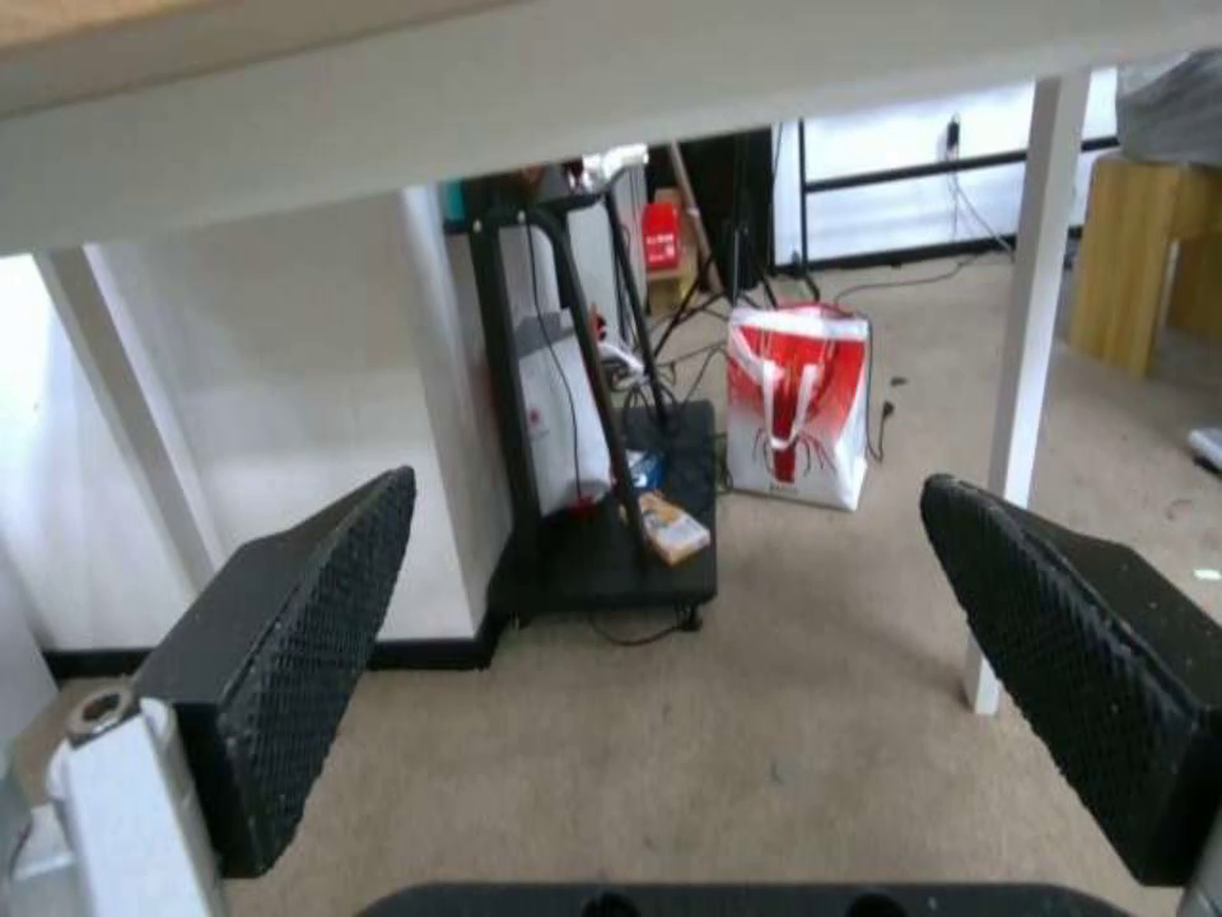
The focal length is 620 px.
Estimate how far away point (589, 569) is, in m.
1.101
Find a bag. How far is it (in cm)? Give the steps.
Pixel: (796, 383)
Edge pixels: (728, 404), (866, 407)
Size in pixels = √((866 - 728)² + (407 - 404)²) = 138 px
Actual size ≈ 27.2 cm
Depth = focal length × actual size / size in pixels = 620 × 27.2 / 138 = 122.2 cm
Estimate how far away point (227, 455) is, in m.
0.989
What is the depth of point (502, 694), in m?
1.010
